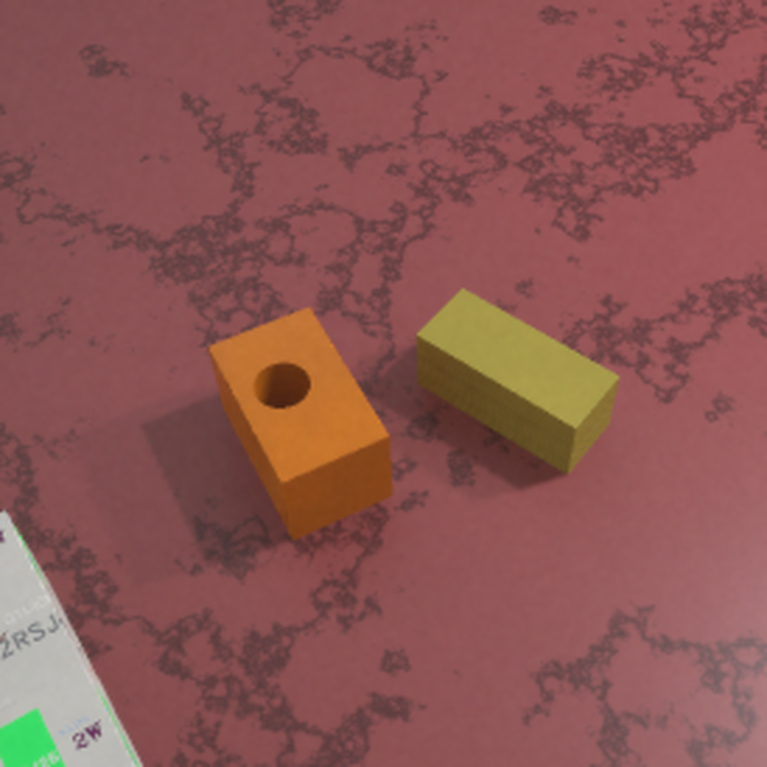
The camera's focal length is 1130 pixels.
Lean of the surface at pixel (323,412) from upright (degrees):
90 deg
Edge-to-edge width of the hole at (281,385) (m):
0.027 meters
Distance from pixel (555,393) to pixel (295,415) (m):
0.126 meters
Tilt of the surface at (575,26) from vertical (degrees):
90 deg
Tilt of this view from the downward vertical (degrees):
37 deg
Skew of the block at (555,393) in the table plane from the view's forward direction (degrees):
49 deg
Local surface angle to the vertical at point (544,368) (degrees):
90 deg
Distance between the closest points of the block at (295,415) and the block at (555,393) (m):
0.043 meters
